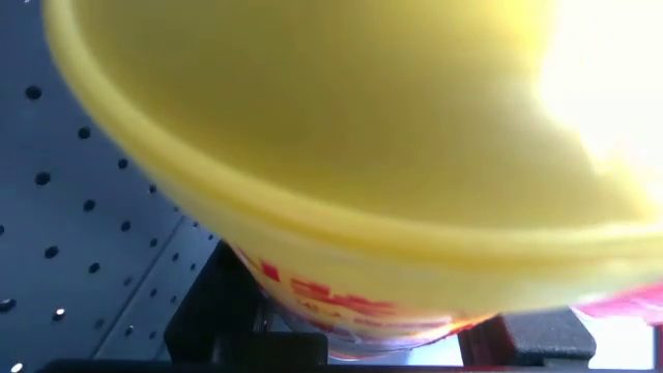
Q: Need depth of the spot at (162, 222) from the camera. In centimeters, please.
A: around 20.0 cm
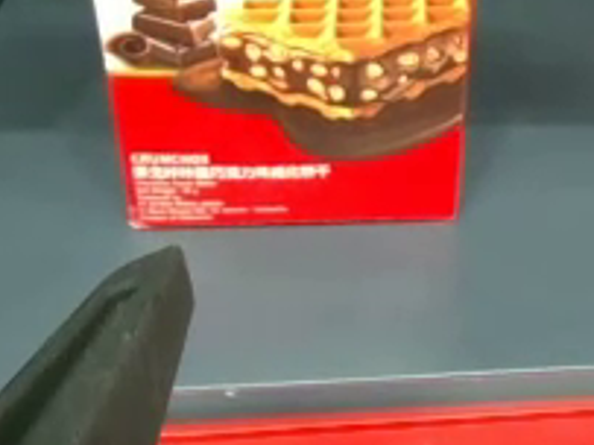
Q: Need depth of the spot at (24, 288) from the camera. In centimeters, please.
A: around 28.5 cm
